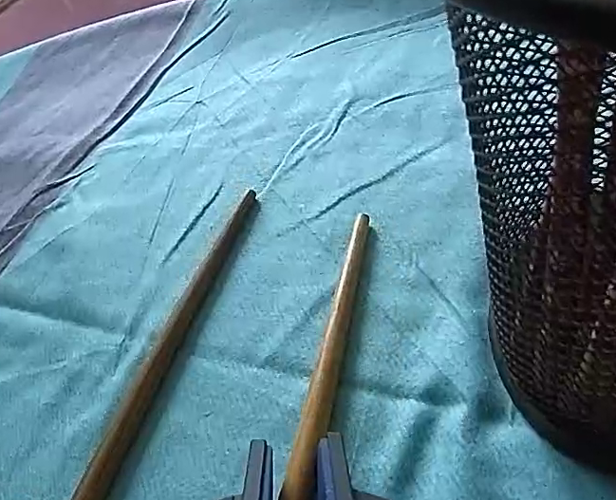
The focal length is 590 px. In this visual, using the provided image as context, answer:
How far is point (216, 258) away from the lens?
181 mm

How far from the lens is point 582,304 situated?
0.088 m

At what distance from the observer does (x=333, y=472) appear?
101 millimetres

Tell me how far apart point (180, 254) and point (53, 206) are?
0.088 metres

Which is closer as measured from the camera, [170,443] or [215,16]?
[170,443]

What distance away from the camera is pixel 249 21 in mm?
297

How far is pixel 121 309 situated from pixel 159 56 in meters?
0.184

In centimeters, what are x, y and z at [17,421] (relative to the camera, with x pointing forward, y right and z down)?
(16.1, -9.1, 5.2)

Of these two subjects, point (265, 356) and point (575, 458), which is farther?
point (265, 356)

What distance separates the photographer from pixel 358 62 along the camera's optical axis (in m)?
0.242

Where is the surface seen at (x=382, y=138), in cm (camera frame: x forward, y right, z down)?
(20.0, 2.6, -3.9)

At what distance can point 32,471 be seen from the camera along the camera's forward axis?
0.146 metres

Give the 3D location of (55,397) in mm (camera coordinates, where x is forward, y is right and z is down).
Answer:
(163, -78, 44)

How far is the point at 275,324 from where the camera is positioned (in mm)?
157

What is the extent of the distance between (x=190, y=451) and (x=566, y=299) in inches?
3.77

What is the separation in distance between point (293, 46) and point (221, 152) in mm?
79

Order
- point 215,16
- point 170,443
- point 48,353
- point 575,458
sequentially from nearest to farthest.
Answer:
point 575,458
point 170,443
point 48,353
point 215,16

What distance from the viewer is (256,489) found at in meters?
0.097

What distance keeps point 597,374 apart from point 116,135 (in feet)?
0.783

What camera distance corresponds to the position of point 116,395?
0.157 meters

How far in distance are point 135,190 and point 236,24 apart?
12.7 cm

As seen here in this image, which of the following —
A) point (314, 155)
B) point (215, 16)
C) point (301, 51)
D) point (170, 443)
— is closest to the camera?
point (170, 443)

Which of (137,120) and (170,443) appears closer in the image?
(170,443)
